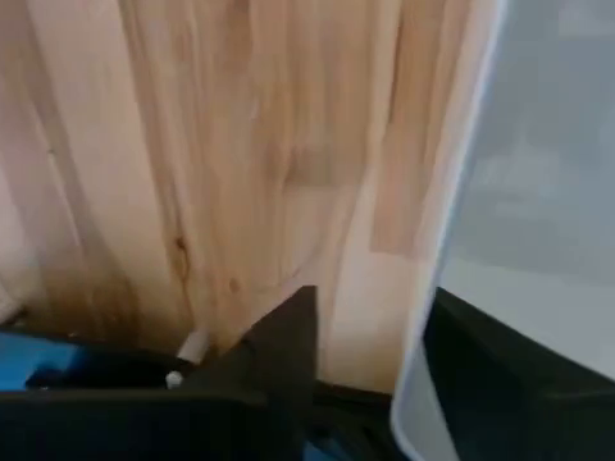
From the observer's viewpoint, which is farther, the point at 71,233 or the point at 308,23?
the point at 71,233

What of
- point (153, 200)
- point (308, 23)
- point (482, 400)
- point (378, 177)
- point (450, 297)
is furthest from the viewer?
point (153, 200)

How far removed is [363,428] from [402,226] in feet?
0.338

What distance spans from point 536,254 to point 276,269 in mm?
105

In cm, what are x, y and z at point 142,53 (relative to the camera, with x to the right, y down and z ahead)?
(-5.5, -6.0, 14.4)

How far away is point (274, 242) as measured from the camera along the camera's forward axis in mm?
174

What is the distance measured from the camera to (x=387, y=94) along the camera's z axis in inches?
5.25

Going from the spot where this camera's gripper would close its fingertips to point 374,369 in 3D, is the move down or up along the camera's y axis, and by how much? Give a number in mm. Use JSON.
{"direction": "down", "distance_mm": 49}

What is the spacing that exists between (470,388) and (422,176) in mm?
87

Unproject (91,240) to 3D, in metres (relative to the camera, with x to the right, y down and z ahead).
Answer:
(-0.097, 0.004, 0.194)

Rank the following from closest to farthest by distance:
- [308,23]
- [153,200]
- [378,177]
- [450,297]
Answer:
[450,297]
[308,23]
[378,177]
[153,200]

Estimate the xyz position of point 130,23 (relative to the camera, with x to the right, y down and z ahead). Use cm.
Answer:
(-5.8, -6.8, 13.9)

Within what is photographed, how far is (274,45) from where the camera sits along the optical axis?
0.133m

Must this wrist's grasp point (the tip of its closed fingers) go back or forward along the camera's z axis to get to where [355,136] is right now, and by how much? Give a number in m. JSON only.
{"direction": "forward", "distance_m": 0.035}

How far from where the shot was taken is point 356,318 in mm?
187

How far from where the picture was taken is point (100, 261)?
0.200 m

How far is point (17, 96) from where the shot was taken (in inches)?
6.40

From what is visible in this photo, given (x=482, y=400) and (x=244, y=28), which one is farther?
(x=244, y=28)

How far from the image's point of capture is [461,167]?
0.141m

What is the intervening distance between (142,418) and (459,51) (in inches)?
4.98

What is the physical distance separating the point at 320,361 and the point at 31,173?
0.154m

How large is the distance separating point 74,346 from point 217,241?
0.100 meters

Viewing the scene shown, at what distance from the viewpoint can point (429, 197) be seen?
0.149m

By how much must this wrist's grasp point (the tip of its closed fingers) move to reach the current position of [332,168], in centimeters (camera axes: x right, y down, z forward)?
(-0.8, -4.3, 4.3)

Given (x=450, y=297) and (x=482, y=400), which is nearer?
(x=482, y=400)

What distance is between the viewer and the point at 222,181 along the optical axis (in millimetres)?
164

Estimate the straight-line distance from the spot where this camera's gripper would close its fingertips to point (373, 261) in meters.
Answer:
0.062
